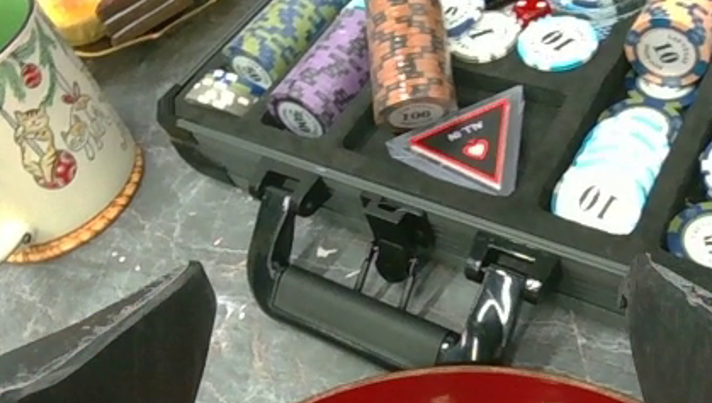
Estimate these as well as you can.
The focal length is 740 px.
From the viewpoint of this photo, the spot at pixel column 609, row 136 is 12.7 inches away.
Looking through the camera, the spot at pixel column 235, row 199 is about 16.8 inches away.
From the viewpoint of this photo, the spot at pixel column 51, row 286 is 16.6 inches away.
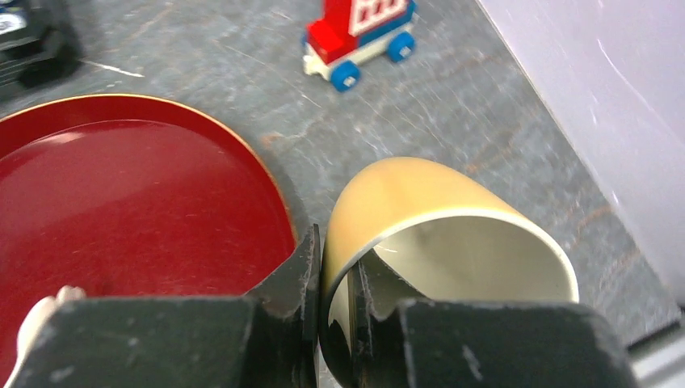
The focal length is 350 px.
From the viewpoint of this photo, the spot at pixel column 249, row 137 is 12.0 inches away.
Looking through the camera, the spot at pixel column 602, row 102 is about 12.7 inches away.
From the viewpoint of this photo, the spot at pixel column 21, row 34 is 10.4 inches away.
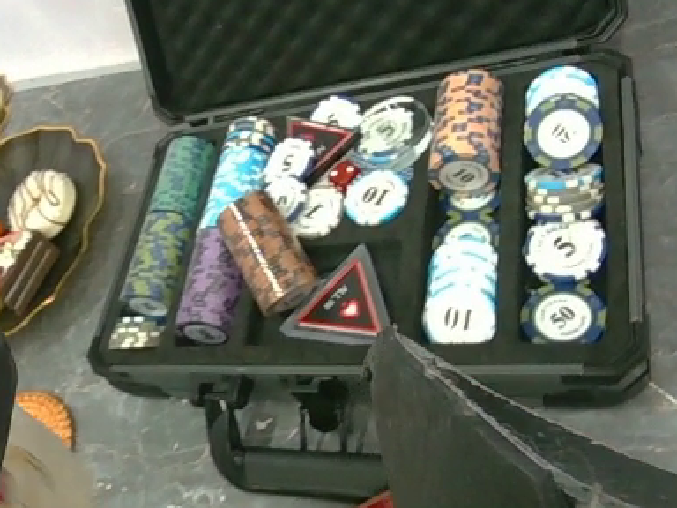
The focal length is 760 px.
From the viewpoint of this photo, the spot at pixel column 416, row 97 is 20.4 inches away.
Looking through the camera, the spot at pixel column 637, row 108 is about 19.2 inches away.
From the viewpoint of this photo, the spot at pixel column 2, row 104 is 21.9 inches away.
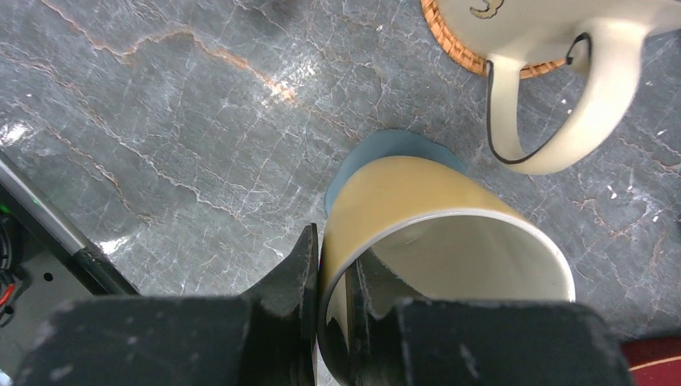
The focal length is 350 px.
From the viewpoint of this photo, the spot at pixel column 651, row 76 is 7.7 inches away.
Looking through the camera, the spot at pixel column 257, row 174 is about 8.5 inches away.
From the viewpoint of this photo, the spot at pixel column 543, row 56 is 6.1 inches away.
